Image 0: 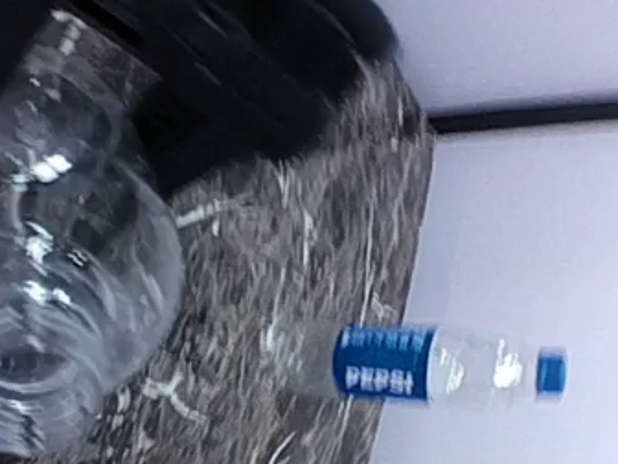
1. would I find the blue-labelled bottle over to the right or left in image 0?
Right.
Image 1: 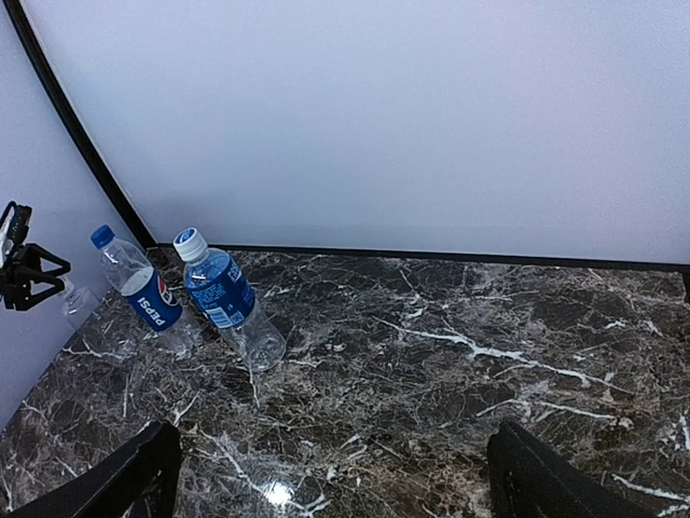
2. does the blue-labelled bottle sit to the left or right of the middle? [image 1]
Left.
